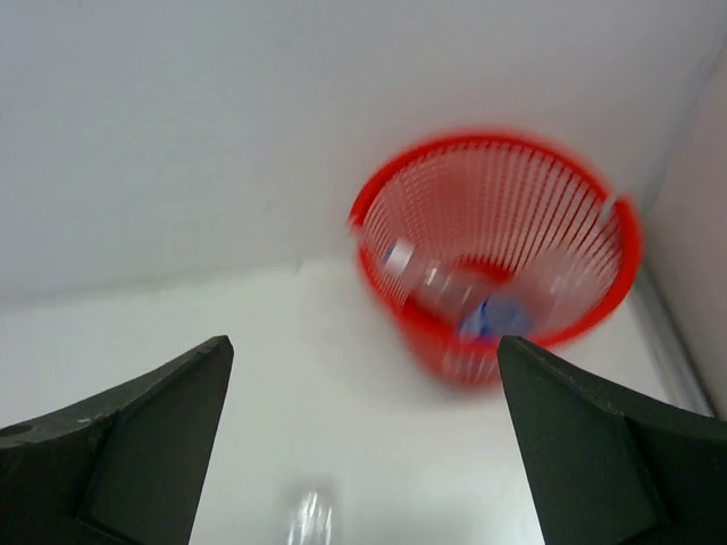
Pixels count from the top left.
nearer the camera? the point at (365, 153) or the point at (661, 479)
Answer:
point at (661, 479)
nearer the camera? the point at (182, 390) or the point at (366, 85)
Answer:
point at (182, 390)
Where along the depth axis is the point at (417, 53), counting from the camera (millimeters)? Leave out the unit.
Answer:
402
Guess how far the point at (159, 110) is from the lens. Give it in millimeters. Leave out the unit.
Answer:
433
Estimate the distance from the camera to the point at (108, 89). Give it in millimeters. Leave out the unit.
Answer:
411
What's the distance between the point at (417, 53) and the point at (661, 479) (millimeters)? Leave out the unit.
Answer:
407
